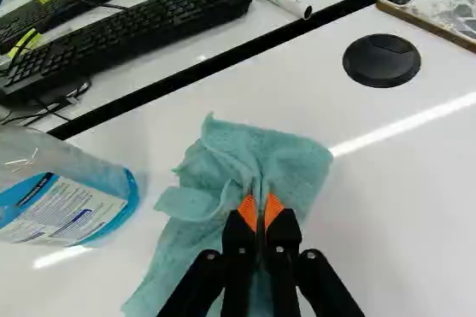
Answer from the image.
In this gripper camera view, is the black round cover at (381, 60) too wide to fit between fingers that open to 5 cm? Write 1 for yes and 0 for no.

1

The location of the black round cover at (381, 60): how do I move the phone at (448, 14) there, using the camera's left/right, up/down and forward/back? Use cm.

left 8.7 cm / down 6.1 cm / forward 0.5 cm

